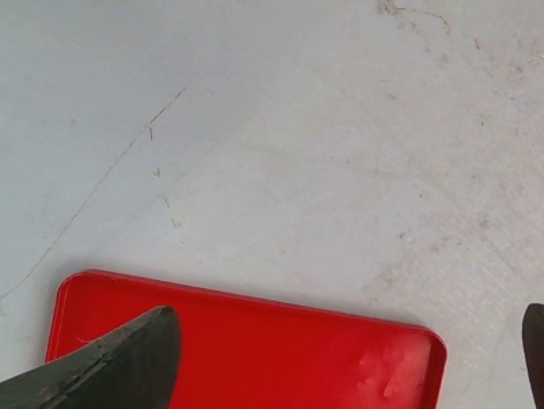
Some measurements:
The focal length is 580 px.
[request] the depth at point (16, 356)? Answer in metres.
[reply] About 0.310 metres.
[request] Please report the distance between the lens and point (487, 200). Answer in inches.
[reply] Looks like 12.2 inches.
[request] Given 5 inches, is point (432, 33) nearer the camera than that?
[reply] No.
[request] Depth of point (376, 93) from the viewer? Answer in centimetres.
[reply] Maybe 30.7 centimetres.
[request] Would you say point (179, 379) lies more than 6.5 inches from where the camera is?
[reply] Yes.
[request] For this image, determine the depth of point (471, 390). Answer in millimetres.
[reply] The depth is 312 millimetres.
